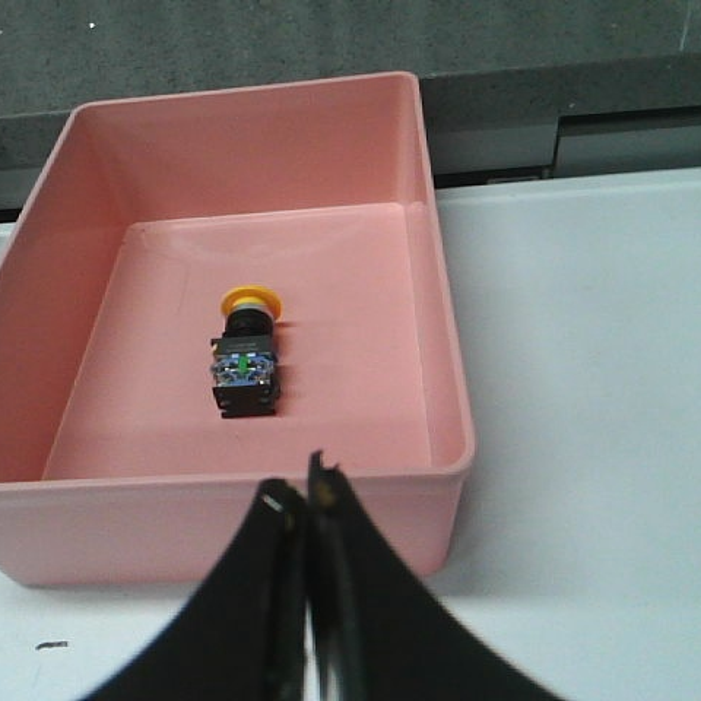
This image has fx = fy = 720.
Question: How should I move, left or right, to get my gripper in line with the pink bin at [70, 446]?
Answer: From what I can see, left.

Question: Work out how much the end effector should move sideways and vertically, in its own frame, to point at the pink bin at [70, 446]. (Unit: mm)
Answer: It's 135 mm left and 139 mm down in the gripper's frame.

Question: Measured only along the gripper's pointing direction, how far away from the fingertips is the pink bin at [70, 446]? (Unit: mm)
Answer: Roughly 274 mm.

